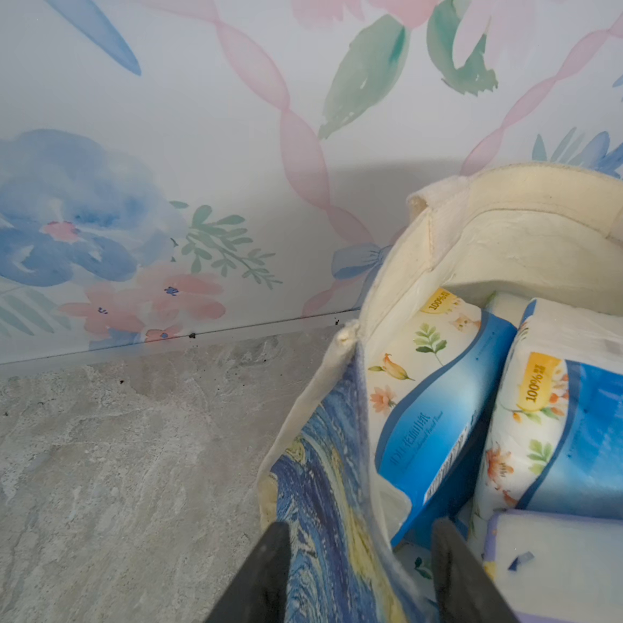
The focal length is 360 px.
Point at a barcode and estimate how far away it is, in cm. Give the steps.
Position in the image: (454, 454)
Edges: (424, 502), (470, 427)
Span in the image = √((470 − 424)² + (502 − 427)²) = 88 px
Actual span ≈ 4.4 cm
Distance from the camera = focal length × actual span / span in the image = 360 × 4.4 / 88 = 18.0 cm
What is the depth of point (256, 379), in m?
0.394
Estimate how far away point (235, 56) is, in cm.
23.2
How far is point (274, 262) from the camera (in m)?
0.378
